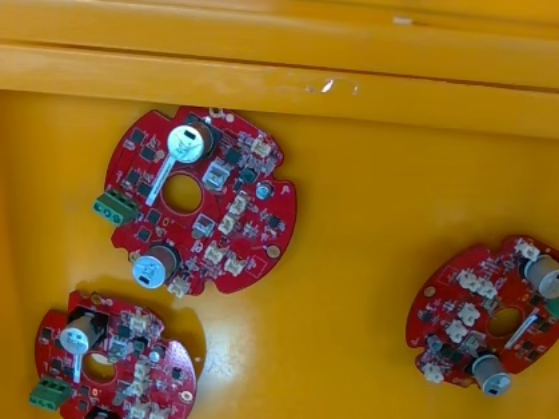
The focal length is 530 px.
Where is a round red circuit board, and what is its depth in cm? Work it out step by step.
Position in the image: (140, 392)
Edges: (35, 343), (195, 387)
Apparent span = sqrt((195 - 35)^2 + (387 - 343)^2) = 166 px
Physical span ≈ 9.0 cm
Distance from the camera = focal length * physical span / apparent span = 530 * 9.0 / 166 = 28.7 cm
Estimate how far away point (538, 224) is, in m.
0.260
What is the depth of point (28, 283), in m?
0.270
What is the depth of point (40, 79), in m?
0.169
